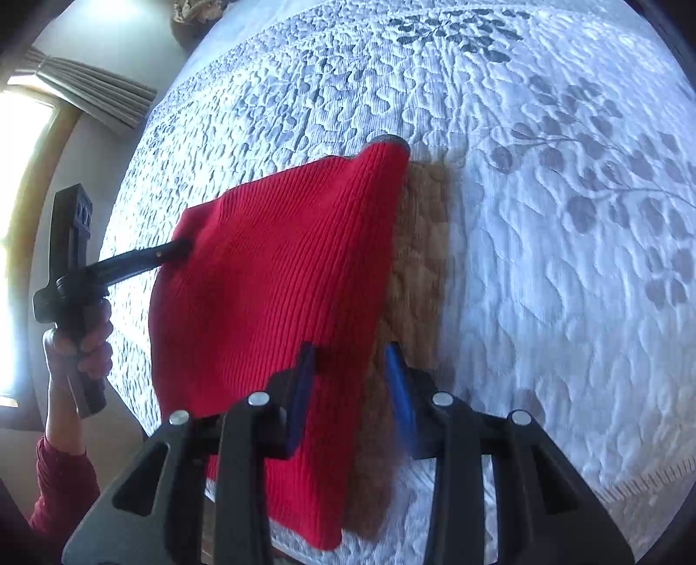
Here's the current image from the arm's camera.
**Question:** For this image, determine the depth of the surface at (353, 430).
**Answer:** 13.9 cm

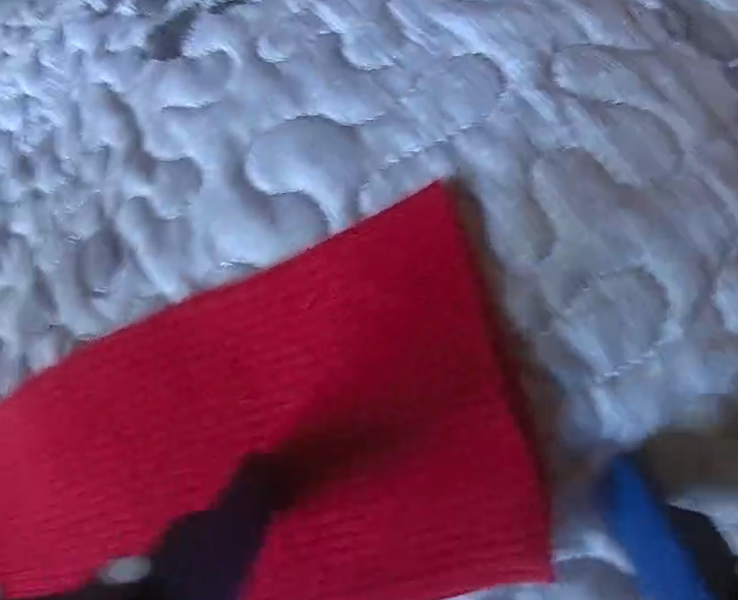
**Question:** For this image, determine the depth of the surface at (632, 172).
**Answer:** 10.6 cm

